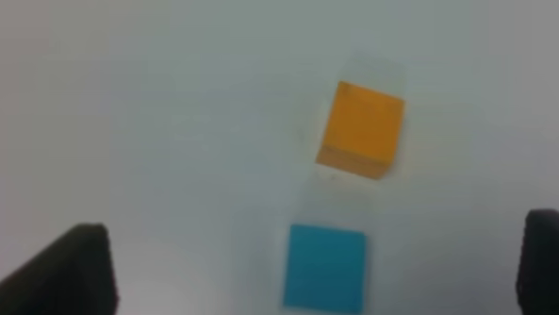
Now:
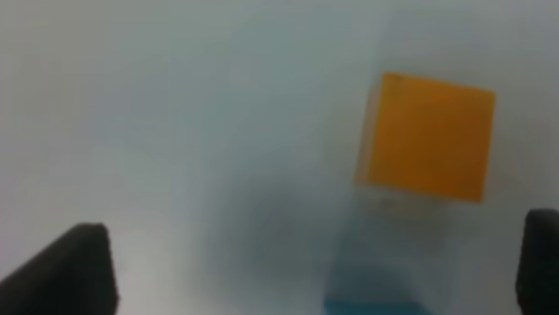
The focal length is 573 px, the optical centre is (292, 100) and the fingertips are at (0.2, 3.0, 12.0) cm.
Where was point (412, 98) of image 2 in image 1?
[354, 97]
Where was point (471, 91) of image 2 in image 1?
[390, 98]
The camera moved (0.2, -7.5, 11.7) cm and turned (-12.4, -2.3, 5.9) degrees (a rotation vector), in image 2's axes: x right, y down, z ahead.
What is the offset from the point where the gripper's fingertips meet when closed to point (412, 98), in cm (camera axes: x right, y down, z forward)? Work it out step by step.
Match in image 1: (354, 97)
Lens distortion: small
Corrected for the turn = (354, 97) rotated by (12.4, 2.3, -5.9) degrees = (372, -37)
Parallax in y = -37 - 98 = -135 px
Pixels from centre = -37 - 100 = -137 px
Depth = (focal length · move down - pixels from centre · move ahead) / parallax = (573 · (-7.5) - (-137) · 11.7) / (-135) = (-4297.5 - (-1602.9)) / (-135) = -2694.6 / (-135) = 20.0 cm
Right of the camera = (x - centre x) · depth / focal length = (412 - 292) · 20.0 / 573 = 4.2 cm
Down from the camera = (y - centre y) · depth / focal length = (98 - 100) · 20.0 / 573 = -0.1 cm
From the fingertips = (right, down, depth) - fingertips = (4.2, -0.1, 20.0) - (0.2, 3.0, 12.0) = (4.0, -3.1, 8.0) cm
Between the fingers? no
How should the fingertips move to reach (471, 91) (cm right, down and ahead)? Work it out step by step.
Match in image 1: (390, 98)
Lens distortion: small
Corrected for the turn = (390, 98) rotated by (12.4, 2.3, -5.9) degrees = (410, -40)
Parallax in y = -40 - 91 = -131 px
Pixels from centre = -40 - 100 = -140 px
Depth = (focal length · move down - pixels from centre · move ahead) / parallax = (573 · (-7.5) - (-140) · 11.7) / (-131) = (-4297.5 - (-1638)) / (-131) = -2659.5 / (-131) = 20.3 cm
Right of the camera = (x - centre x) · depth / focal length = (471 - 292) · 20.3 / 573 = 6.3 cm
Down from the camera = (y - centre y) · depth / focal length = (91 - 100) · 20.3 / 573 = -0.3 cm
From the fingertips = (right, down, depth) - fingertips = (6.3, -0.3, 20.3) - (0.2, 3.0, 12.0) = (6.1, -3.3, 8.3) cm
Between the fingers? no
